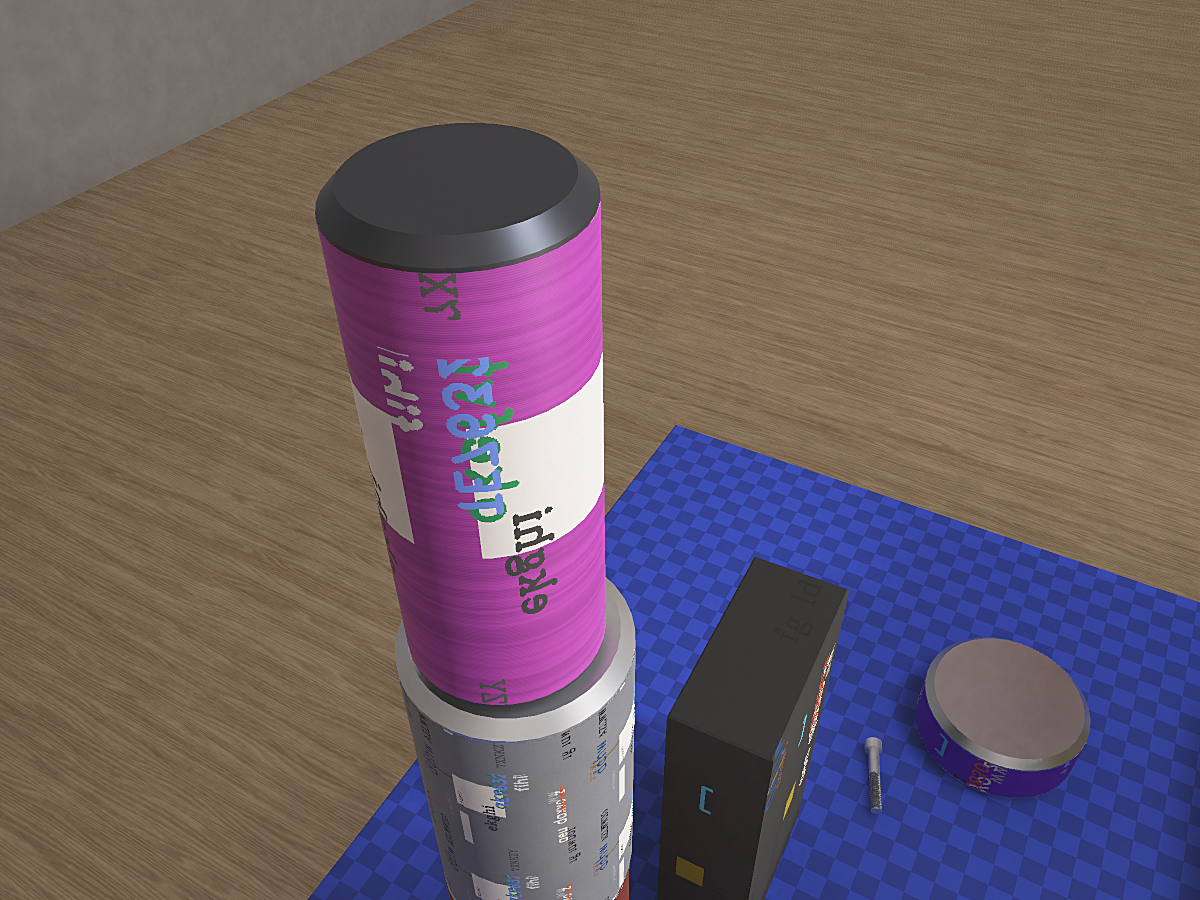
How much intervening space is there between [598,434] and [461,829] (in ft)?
0.462

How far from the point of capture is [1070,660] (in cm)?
60.9

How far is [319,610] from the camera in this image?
169.1 centimetres

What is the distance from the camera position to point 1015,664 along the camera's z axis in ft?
1.853

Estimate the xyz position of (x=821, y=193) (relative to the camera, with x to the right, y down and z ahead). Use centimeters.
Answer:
(59.5, -68.9, 275.5)

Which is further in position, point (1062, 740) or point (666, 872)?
point (1062, 740)

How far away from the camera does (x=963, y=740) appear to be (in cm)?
53.1

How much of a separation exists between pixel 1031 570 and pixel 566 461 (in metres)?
0.540

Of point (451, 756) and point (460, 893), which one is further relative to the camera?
point (460, 893)

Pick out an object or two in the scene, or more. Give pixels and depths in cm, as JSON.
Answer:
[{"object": "box", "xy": [746, 736], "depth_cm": 36.7}, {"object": "can", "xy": [1002, 717], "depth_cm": 54.0}]

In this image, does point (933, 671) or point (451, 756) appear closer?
point (451, 756)

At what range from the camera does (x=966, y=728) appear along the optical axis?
0.535 meters

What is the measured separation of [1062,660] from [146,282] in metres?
2.357

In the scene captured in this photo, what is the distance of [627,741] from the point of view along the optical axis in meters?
0.294

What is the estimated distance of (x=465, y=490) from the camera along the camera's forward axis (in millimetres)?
206

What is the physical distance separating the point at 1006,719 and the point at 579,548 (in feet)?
1.295

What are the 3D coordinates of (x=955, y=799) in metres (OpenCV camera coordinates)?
(0.188, 0.185, 0.543)

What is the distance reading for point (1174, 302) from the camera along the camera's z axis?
2.343 metres
